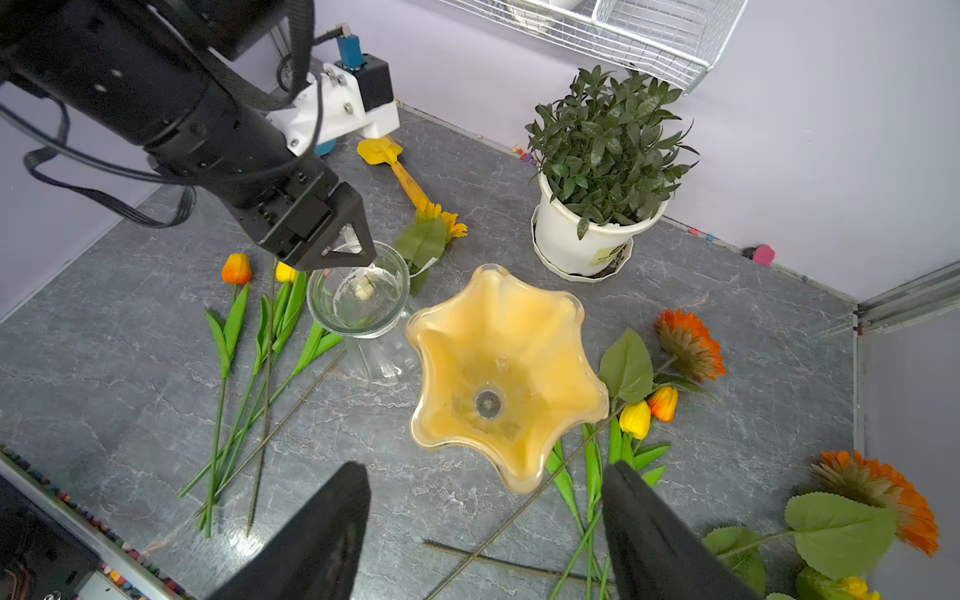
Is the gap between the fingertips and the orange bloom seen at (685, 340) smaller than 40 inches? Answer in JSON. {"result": true}
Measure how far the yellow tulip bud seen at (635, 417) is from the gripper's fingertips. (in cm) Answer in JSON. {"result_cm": 39.1}
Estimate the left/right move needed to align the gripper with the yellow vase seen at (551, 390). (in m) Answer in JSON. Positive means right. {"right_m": 0.055}
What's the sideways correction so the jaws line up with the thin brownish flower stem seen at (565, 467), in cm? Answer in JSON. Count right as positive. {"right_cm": 9.8}
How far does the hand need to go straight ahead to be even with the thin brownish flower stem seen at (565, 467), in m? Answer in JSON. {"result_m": 0.214}
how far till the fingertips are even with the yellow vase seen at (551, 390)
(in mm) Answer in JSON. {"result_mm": 151}
